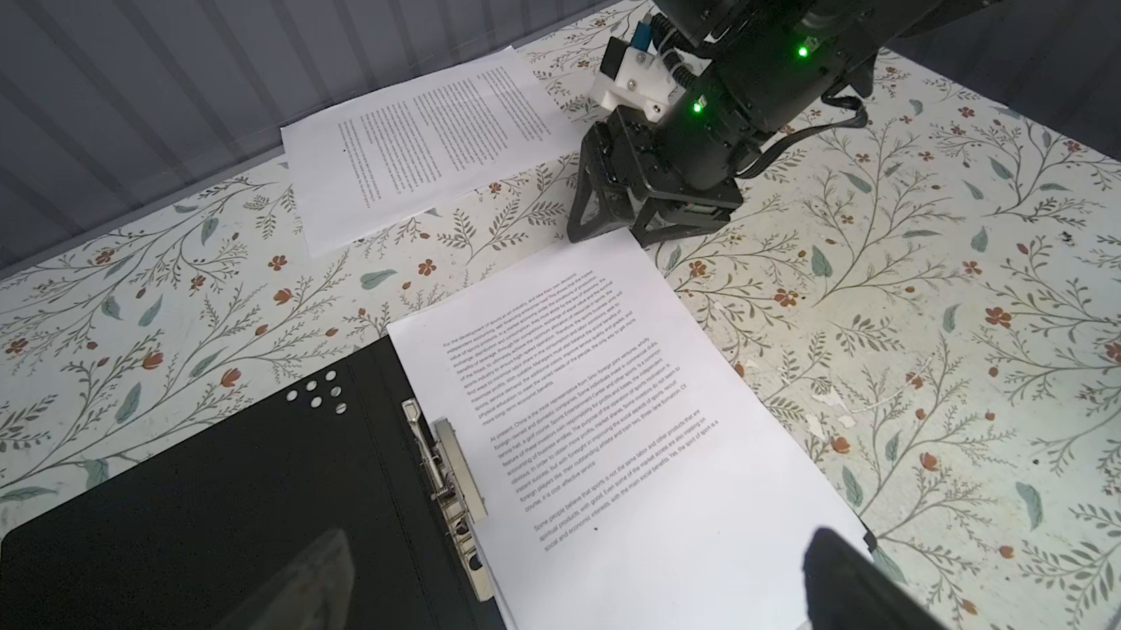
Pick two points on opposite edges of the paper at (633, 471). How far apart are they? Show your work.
True span ≈ 21.4 cm
Edge pixels: (481, 546), (764, 408)
Span in pixels = sqrt((764 - 481)^2 + (546 - 408)^2) = 315 px
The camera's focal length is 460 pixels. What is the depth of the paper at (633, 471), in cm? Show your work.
Distance from the camera = focal length * true span / span in pixels = 460 * 21.4 / 315 = 31.3 cm
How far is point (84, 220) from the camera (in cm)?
48.1
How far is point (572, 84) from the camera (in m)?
0.56
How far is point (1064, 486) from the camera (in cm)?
30.0
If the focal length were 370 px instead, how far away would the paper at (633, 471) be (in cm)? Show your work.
Distance from the camera = focal length * true span / span in pixels = 370 * 21.4 / 315 = 25.1 cm
